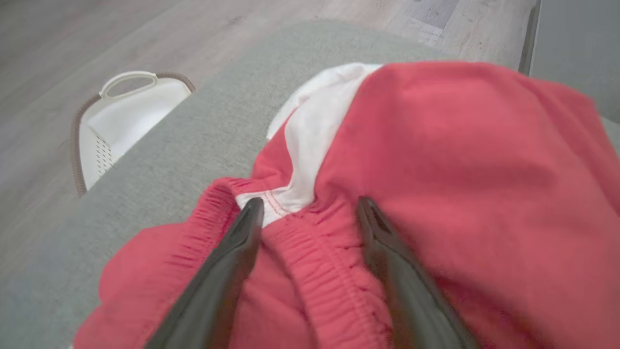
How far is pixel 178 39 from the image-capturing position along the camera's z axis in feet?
2.575

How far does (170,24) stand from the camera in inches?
31.99

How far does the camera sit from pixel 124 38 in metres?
0.764

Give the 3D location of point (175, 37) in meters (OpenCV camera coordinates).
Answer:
(-0.458, -0.503, 0.787)

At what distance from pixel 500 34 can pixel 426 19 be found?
0.275m

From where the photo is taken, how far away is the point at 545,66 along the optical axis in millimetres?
535

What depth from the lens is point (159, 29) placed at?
80.0 centimetres

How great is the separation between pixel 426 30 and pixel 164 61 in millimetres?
936

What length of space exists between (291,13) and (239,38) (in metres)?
0.238

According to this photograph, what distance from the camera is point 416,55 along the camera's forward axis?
236 mm

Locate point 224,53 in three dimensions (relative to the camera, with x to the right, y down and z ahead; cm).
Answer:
(-28.1, -43.6, 77.3)

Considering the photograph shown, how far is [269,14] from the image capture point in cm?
87.1

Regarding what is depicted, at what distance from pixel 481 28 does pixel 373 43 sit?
37.89 inches

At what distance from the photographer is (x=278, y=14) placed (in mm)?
875

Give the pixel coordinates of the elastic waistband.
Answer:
[319, 271]
